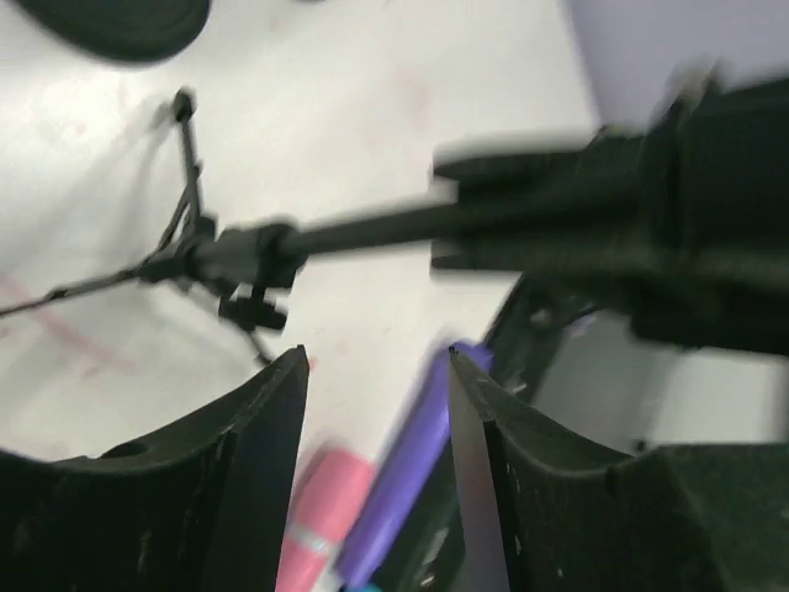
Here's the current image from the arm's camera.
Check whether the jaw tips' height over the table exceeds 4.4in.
Yes
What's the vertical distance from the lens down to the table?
Around 11.8in
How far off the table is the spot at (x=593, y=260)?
Around 10.5in
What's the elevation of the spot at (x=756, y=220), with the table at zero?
Around 11.4in
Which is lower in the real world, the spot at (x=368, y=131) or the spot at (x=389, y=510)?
The spot at (x=368, y=131)
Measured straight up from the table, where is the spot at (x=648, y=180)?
Around 10.9in
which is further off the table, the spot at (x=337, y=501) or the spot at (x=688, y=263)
The spot at (x=688, y=263)
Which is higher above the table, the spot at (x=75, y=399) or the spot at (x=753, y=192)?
The spot at (x=753, y=192)
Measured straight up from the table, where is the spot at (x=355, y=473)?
Around 1.5in
